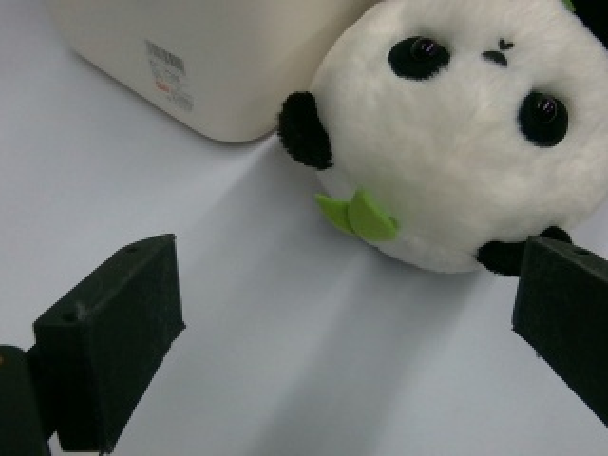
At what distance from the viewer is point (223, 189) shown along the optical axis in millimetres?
234

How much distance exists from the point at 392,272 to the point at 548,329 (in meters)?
0.131

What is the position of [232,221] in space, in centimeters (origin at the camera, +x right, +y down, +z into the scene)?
(-3.8, -0.4, 22.4)

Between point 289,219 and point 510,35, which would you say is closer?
point 510,35

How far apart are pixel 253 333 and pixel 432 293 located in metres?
0.095

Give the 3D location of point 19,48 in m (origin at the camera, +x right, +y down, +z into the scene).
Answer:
(-0.184, -0.117, 0.269)

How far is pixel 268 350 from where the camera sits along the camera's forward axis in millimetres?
193

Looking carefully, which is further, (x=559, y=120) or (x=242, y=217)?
(x=242, y=217)

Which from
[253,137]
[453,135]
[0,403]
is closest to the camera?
[0,403]

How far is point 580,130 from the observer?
0.509 feet

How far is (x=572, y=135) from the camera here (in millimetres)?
155

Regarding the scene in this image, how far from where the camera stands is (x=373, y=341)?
7.91 inches

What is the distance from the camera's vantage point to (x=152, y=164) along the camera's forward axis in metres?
0.236

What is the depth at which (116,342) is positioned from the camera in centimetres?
7.2

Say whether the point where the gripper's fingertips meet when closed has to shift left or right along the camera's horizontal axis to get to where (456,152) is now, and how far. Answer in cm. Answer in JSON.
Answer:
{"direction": "right", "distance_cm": 4.3}

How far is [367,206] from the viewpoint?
16.2 cm

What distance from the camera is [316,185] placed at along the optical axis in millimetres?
242

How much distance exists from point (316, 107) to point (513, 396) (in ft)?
0.541

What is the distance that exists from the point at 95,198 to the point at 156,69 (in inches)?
2.97

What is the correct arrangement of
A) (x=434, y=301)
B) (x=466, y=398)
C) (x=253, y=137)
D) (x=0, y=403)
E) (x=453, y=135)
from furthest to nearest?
(x=253, y=137) → (x=434, y=301) → (x=466, y=398) → (x=453, y=135) → (x=0, y=403)

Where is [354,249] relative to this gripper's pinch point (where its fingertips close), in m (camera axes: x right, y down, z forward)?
(0.016, 0.004, 0.111)

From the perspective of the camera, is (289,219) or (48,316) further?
(289,219)

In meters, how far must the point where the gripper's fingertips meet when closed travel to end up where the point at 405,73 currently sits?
0.084

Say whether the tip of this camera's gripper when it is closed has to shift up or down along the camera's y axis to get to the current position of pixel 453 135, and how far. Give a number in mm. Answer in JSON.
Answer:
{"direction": "up", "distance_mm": 40}

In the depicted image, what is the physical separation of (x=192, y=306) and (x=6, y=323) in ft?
0.268

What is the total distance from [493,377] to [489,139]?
4.74 inches

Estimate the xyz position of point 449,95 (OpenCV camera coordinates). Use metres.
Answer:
(0.052, -0.047, 0.145)
